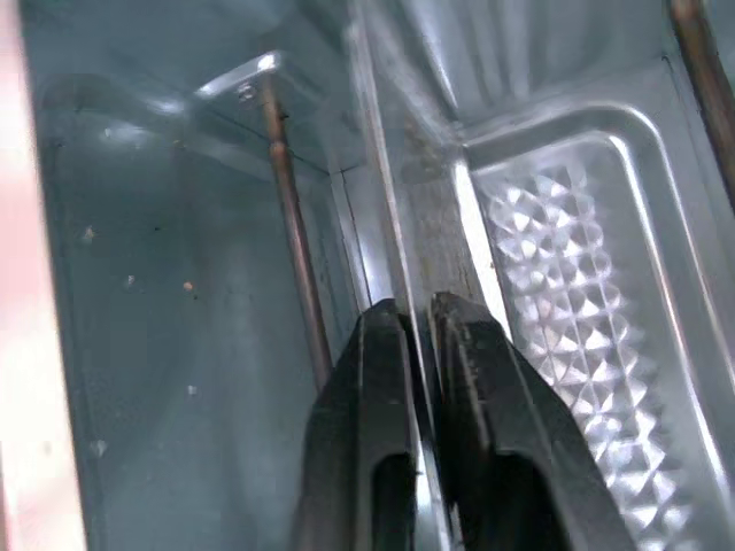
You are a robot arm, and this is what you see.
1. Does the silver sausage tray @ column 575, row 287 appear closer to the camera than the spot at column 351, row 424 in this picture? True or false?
False
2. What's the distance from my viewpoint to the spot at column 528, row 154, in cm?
About 22.6 cm
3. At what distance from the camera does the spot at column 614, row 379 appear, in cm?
About 20.5 cm
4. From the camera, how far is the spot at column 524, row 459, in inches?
About 2.3 in
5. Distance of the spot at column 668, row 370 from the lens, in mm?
About 198 mm
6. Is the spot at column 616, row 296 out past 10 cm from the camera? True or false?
True
